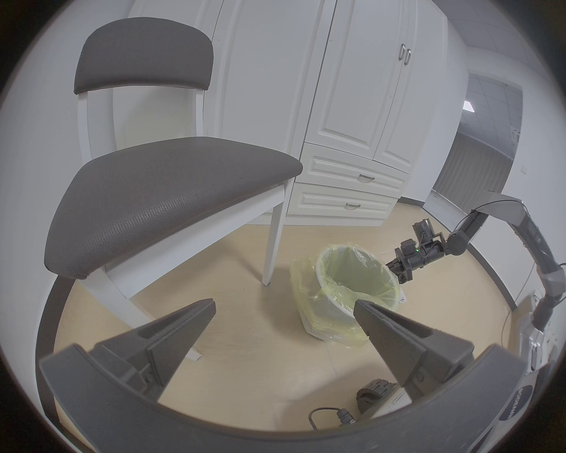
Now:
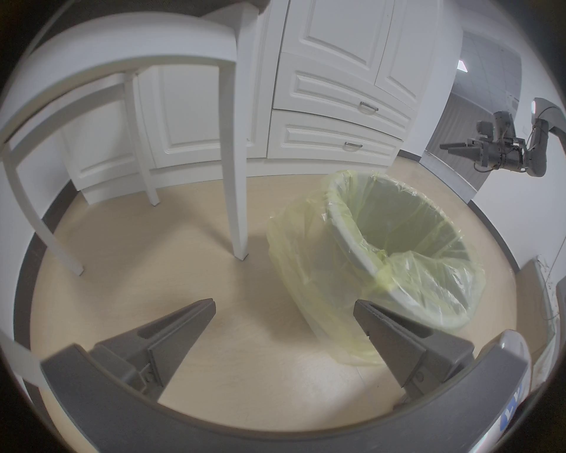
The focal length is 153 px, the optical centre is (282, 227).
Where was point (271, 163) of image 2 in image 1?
[289, 217]
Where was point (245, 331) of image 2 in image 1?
[264, 328]
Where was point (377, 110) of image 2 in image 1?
[373, 178]
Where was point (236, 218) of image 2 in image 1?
[270, 263]
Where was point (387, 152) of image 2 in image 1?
[383, 208]
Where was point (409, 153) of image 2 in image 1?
[412, 199]
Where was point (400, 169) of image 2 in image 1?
[400, 217]
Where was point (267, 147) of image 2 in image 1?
[288, 207]
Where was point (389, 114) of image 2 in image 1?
[385, 180]
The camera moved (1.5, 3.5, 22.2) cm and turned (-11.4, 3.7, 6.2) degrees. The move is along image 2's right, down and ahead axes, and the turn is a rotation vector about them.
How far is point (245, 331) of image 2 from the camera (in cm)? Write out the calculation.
In image 1: (264, 328)
Lens distortion: too large to triangulate
Depth ≈ 24.3 cm
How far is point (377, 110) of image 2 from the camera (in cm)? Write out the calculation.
In image 1: (373, 178)
Lens distortion: too large to triangulate
Depth ≈ 48.4 cm
